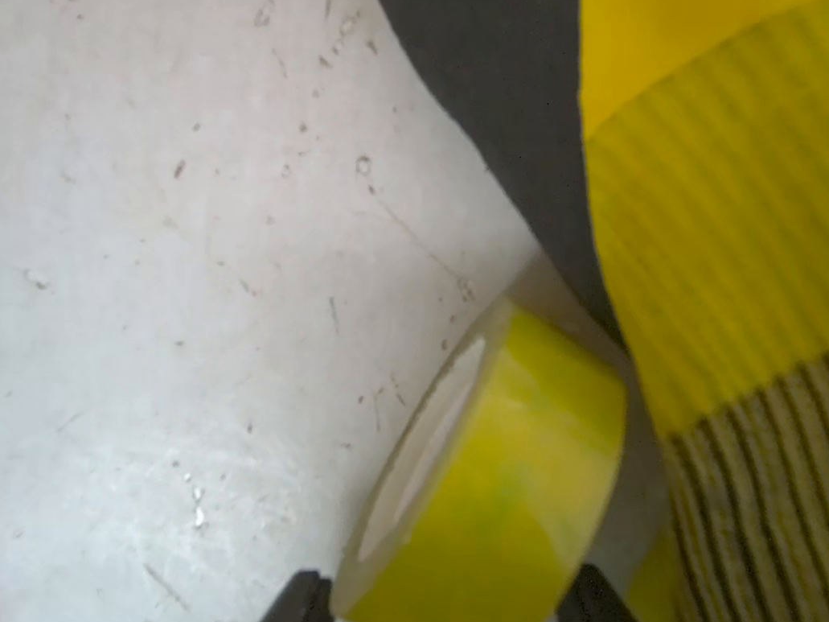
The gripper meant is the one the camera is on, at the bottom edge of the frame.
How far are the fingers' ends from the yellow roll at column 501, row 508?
3 cm
